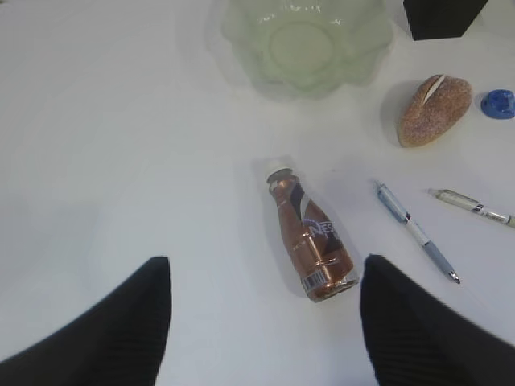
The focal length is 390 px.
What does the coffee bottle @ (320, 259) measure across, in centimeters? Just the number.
5.5
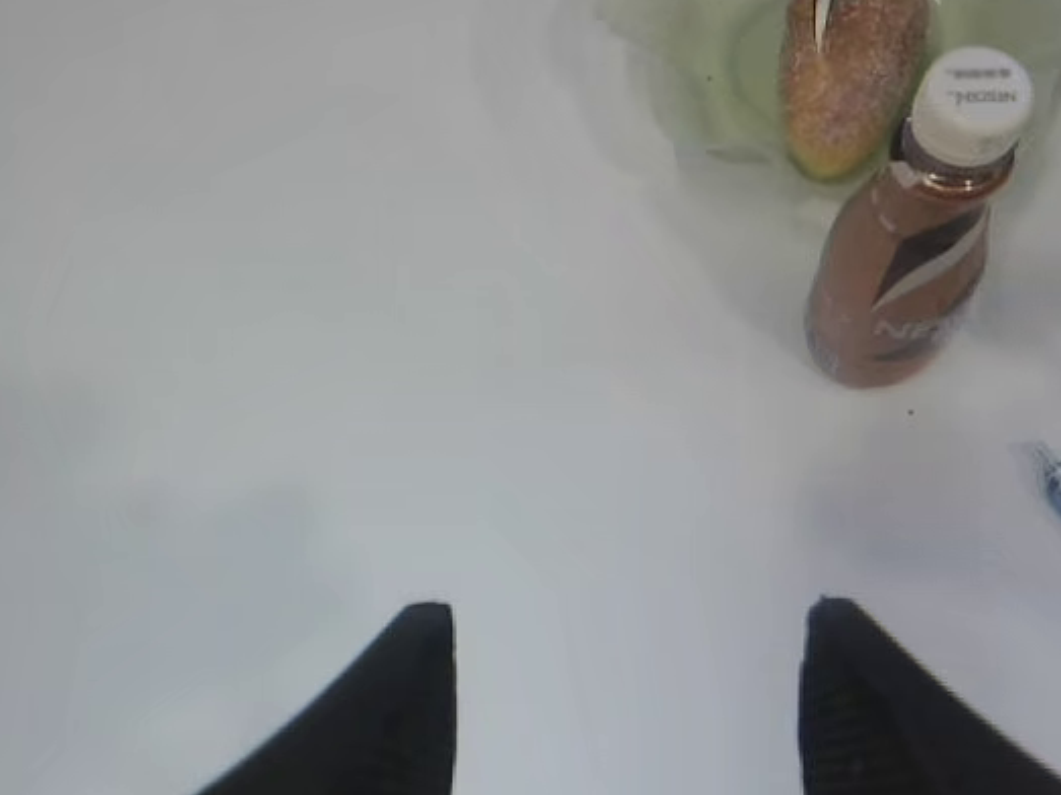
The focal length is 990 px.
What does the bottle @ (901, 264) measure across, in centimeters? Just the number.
4.7
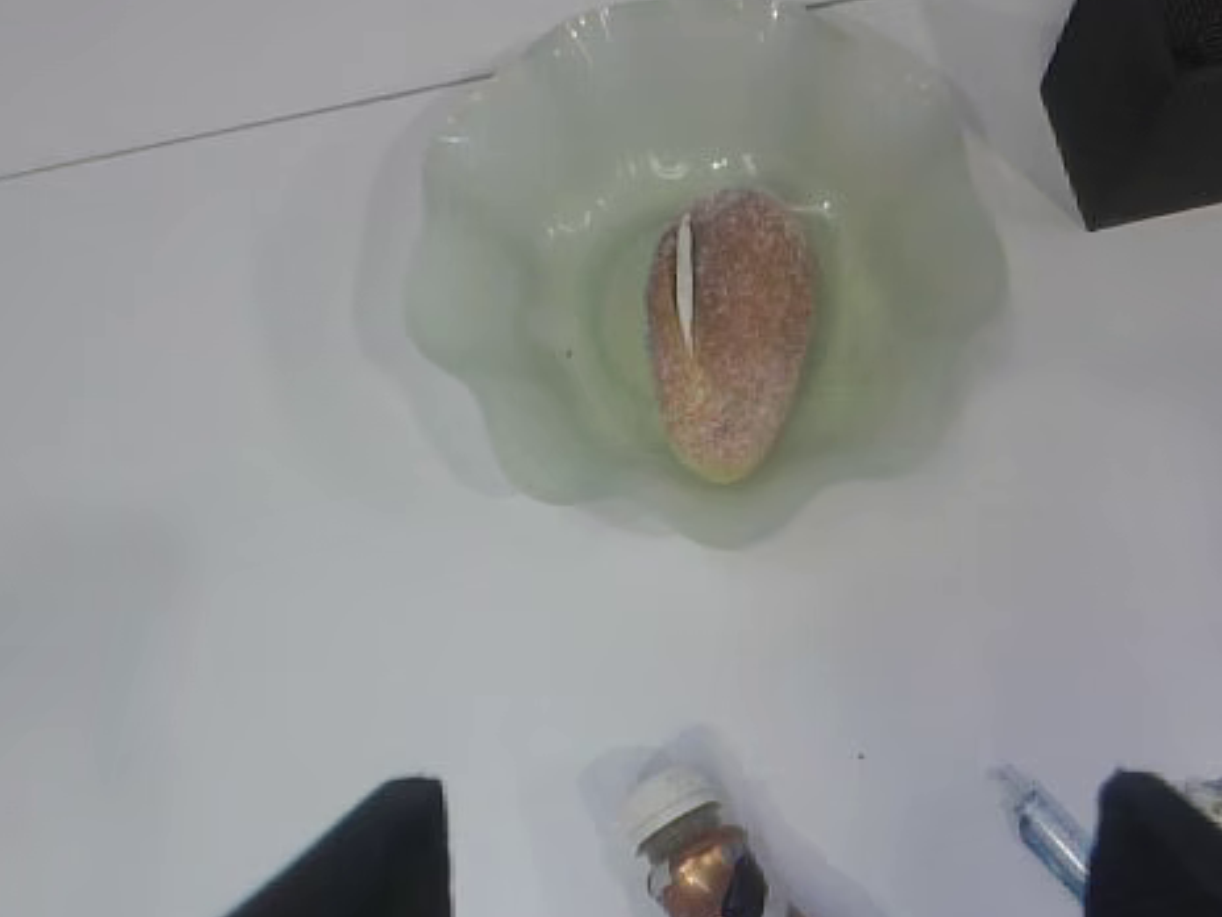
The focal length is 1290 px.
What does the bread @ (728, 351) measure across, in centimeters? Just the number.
5.7
